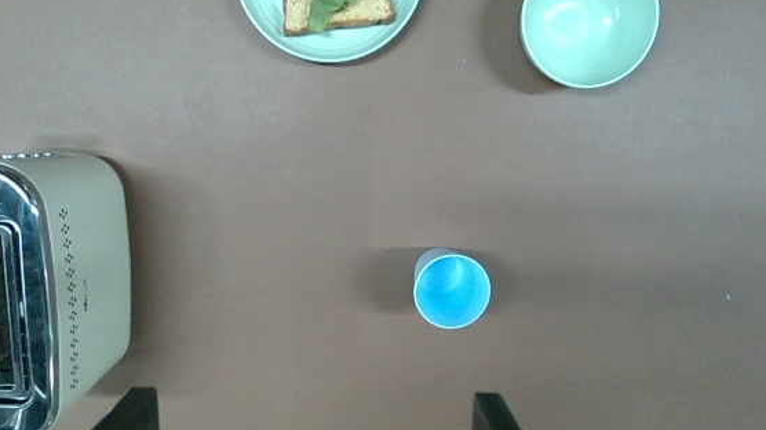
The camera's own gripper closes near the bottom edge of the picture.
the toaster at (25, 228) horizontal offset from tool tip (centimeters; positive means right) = -25.6
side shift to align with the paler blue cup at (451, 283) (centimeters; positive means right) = 12.2
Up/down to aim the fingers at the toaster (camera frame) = up
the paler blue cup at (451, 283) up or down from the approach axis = down
